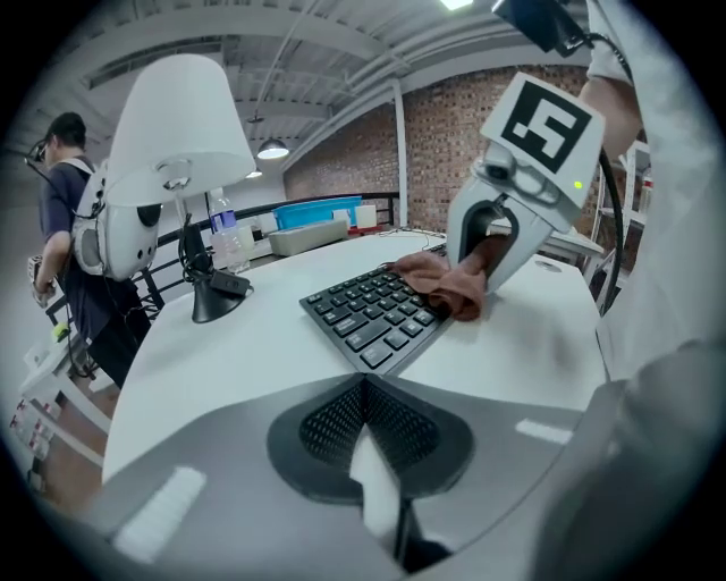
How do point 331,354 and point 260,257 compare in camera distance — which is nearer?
point 331,354

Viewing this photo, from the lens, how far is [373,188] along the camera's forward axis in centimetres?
256.1

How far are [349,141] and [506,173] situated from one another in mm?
3571

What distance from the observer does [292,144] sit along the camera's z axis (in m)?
3.61

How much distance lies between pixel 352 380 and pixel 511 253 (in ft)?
0.56

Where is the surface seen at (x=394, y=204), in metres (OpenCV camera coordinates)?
(0.452, -1.231, 2.298)

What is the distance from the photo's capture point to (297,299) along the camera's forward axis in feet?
0.77

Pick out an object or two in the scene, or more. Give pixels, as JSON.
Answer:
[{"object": "white shade", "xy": [183, 126]}]

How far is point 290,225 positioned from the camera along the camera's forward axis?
2.254ft

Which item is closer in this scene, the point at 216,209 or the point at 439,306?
the point at 439,306

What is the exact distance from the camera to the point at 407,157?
188.1 centimetres

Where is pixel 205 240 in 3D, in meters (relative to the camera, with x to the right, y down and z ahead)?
(-3.211, -1.026, 2.702)

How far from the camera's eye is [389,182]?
2297mm

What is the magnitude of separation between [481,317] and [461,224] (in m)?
0.10

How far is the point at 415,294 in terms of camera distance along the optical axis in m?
0.18

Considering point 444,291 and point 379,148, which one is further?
point 379,148

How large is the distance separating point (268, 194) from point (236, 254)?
5635 millimetres

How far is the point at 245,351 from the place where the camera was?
149 mm
